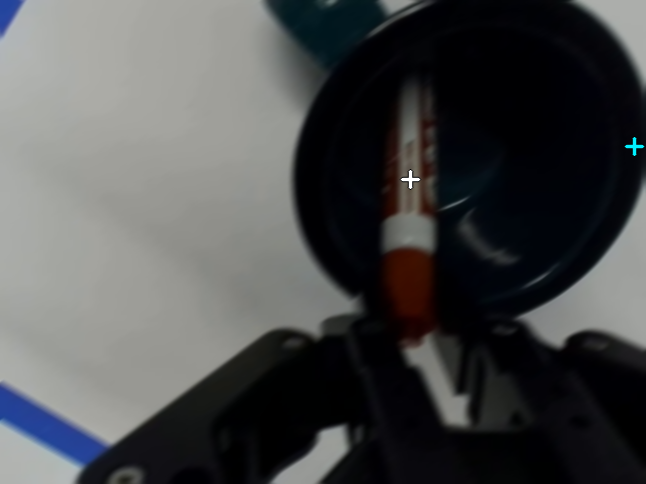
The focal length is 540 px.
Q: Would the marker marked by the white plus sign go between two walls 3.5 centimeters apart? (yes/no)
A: Yes.
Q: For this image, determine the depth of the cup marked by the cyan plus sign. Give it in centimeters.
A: 16.1 centimeters.
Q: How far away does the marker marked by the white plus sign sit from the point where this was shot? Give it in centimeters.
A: 16.9 centimeters.
